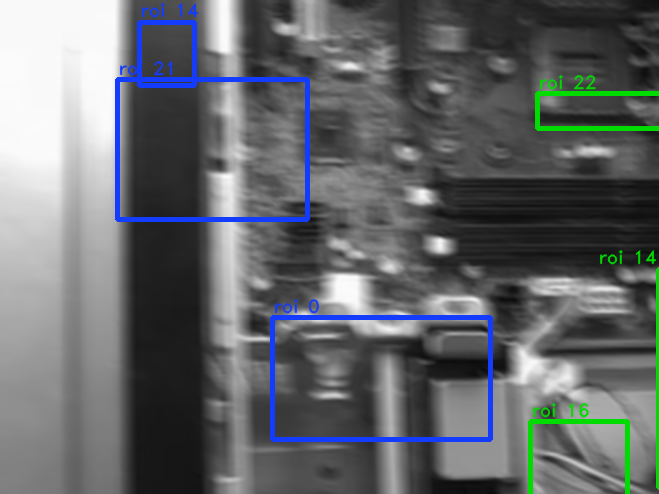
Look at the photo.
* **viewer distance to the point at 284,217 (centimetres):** 39.7
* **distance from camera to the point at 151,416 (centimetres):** 23.1
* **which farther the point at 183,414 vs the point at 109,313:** point at 109,313
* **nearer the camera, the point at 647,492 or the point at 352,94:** point at 647,492
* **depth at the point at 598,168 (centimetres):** 41.3
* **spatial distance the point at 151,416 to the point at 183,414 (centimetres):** 0.7
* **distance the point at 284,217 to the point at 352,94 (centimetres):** 6.2
